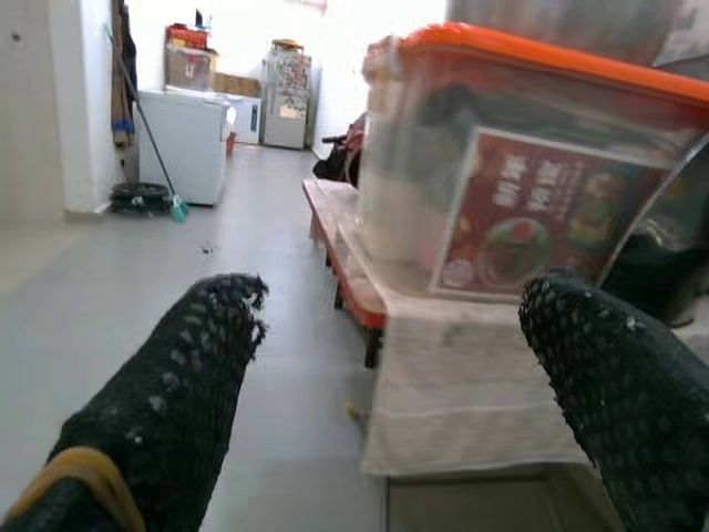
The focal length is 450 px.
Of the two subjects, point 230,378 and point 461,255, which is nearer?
point 230,378

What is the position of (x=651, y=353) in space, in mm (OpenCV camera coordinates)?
(45, 14, 68)

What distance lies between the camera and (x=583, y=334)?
0.261 ft

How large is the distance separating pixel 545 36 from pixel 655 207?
0.222 m

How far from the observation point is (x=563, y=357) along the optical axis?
0.279ft

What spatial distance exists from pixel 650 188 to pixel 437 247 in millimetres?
242

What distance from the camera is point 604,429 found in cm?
7.3

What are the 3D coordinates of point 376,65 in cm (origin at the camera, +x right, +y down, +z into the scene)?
(2.5, -22.7, 52.6)

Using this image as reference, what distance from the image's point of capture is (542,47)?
0.428m

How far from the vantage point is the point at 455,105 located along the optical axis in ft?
1.445

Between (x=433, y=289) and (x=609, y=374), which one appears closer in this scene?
(x=609, y=374)

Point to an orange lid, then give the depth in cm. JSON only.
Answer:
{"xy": [532, 50], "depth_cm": 42.7}

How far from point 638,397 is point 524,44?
440mm

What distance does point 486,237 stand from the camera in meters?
0.485

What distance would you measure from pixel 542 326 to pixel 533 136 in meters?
0.412

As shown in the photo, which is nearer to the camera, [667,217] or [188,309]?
[188,309]

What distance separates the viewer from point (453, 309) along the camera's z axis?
0.471 meters

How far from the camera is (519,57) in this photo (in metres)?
0.430
